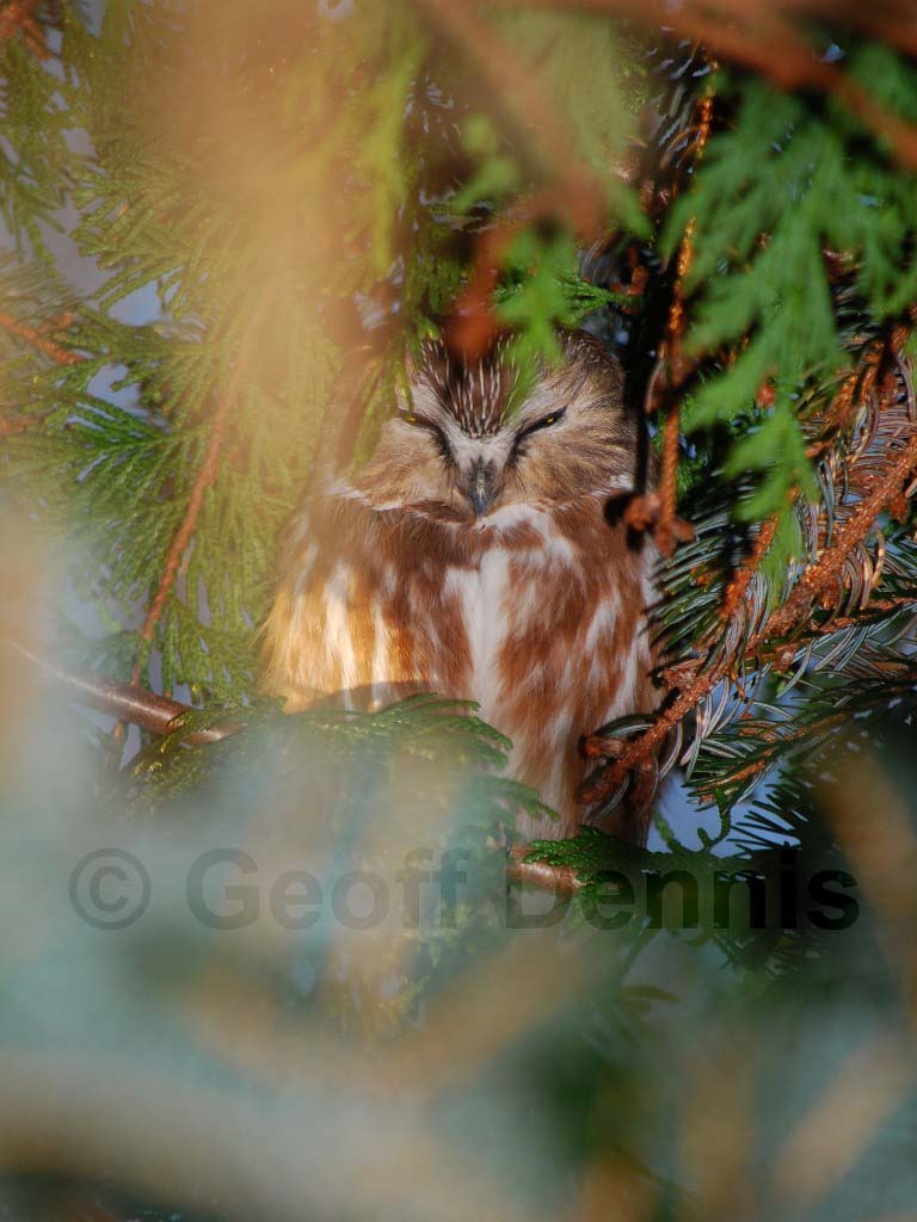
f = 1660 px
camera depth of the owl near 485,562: 47.7cm
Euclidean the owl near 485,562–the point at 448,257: 11.1cm
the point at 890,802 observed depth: 37.0cm
